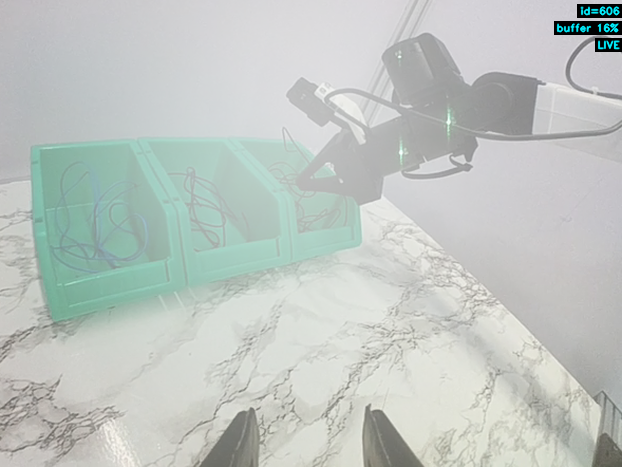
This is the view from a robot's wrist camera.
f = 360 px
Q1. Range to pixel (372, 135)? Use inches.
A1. 14.3 in

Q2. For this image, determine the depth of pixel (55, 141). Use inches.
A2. 14.5 in

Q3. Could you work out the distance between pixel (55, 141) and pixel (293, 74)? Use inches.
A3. 15.1 in

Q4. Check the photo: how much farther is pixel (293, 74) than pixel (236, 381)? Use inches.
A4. 11.3 in

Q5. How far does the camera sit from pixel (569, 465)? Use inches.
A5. 11.8 in

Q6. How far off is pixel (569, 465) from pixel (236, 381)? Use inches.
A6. 16.7 in

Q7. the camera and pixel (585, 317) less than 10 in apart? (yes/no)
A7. No

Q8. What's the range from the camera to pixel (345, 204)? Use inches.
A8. 17.8 in

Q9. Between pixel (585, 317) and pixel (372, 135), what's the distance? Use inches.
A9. 19.0 in

